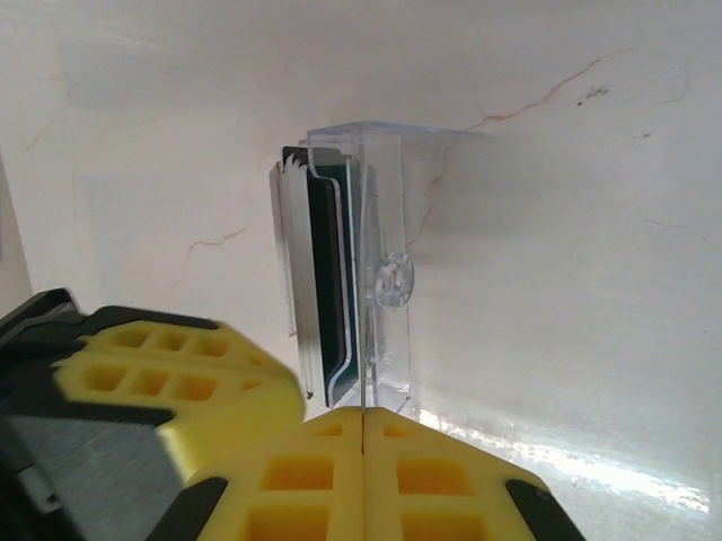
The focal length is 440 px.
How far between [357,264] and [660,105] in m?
0.126

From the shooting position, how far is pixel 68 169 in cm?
46.8

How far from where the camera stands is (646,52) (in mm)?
161

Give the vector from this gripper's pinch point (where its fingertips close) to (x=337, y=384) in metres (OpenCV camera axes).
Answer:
(-0.009, 0.008, 0.066)

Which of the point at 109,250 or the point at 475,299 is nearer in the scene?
the point at 475,299

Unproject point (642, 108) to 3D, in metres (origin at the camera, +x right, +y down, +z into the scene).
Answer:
(0.107, -0.061, 0.165)

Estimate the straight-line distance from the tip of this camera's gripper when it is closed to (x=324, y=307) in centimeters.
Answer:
6.5

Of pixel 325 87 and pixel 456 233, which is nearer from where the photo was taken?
pixel 456 233

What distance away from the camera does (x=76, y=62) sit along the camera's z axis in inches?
16.17

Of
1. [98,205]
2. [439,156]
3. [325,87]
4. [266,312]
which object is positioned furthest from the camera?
[98,205]

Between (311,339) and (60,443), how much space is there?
7.7 cm

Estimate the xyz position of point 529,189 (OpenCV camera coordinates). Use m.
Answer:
(0.076, -0.036, 0.195)

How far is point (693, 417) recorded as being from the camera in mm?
176

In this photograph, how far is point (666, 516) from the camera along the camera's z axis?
0.621 ft

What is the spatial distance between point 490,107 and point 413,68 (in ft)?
0.147

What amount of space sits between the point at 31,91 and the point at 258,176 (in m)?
0.375

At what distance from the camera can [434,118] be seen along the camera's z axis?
8.44 inches

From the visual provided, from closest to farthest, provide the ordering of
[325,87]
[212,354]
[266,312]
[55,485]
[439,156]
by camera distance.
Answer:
[55,485]
[212,354]
[439,156]
[325,87]
[266,312]

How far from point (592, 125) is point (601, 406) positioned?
0.121 metres

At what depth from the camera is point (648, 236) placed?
0.172 metres

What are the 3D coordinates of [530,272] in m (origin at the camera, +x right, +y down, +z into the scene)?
(0.079, 0.001, 0.203)

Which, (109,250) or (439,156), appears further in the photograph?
(109,250)

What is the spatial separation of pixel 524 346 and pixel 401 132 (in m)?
0.122

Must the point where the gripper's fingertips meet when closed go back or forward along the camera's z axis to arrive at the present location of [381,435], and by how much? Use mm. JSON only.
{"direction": "back", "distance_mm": 17}

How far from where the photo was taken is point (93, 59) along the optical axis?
0.391 metres

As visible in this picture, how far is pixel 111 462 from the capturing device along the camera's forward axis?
4.10 inches

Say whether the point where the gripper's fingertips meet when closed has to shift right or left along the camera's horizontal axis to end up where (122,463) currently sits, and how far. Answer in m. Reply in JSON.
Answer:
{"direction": "left", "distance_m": 0.058}
